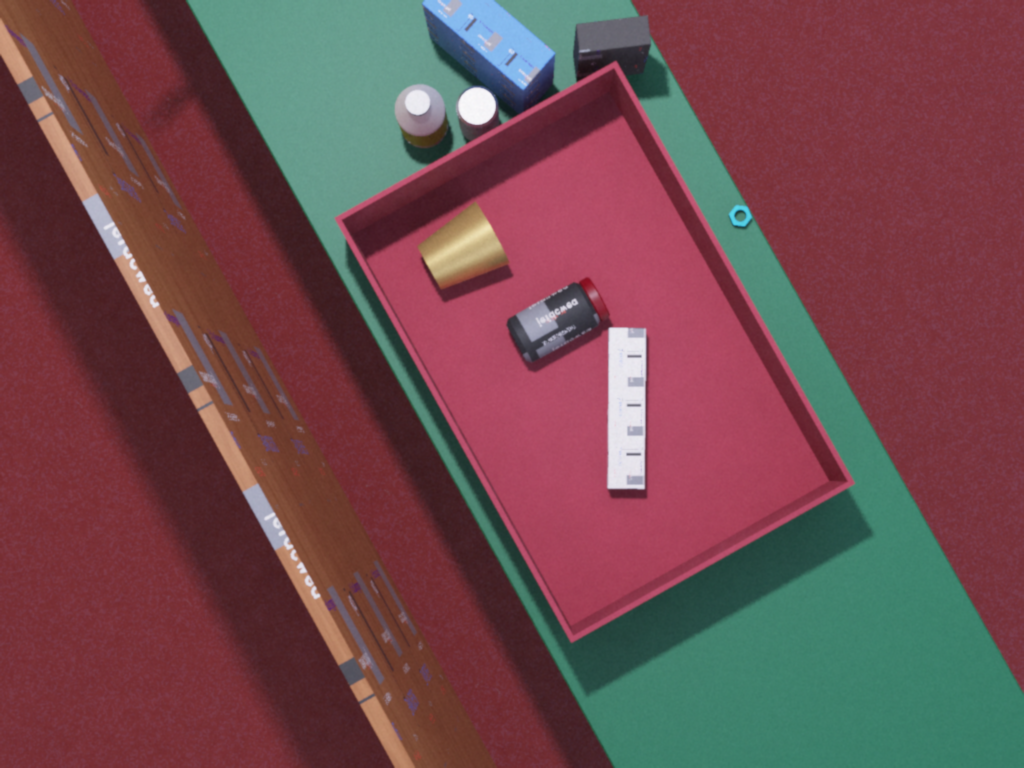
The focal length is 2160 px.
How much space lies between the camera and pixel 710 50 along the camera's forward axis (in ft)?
11.678

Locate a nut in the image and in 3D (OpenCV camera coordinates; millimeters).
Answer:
(742, 209), at (302, -228, 2829)

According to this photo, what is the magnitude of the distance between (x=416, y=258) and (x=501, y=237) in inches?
4.53

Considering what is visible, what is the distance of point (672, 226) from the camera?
9.315 ft

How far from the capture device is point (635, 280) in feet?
9.306

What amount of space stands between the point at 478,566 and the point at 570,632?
88.5 cm

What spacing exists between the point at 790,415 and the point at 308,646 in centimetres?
105.9

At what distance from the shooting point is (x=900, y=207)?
354.6cm

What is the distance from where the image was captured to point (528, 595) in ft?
9.265

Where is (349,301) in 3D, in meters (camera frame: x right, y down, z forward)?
(-0.267, -0.135, 3.547)

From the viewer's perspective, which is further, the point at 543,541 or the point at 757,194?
the point at 757,194

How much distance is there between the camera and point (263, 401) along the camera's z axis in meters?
3.066

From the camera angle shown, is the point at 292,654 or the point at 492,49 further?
the point at 292,654

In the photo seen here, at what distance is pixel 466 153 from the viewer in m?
2.702

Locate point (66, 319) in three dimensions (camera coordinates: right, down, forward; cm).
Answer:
(-73.2, -10.6, 355.0)

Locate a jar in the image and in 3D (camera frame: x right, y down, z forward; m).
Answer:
(557, 319), at (0.058, -0.083, 2.770)

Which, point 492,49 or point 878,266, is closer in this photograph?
point 492,49

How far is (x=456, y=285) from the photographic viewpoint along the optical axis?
283.8 centimetres

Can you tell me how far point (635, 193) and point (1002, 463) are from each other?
1.012 m
